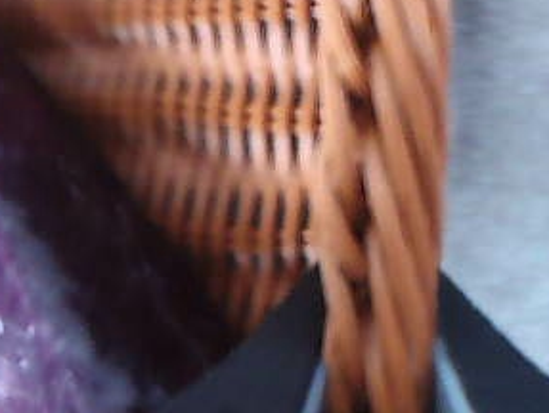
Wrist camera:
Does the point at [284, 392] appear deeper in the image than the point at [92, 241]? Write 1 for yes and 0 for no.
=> 0
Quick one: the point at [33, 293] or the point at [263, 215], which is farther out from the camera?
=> The point at [263, 215]
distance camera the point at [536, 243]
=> 16.6 centimetres
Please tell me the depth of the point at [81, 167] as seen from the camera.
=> 15.9 centimetres
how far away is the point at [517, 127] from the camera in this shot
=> 16.3 centimetres
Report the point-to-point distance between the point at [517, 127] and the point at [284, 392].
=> 9.3 centimetres
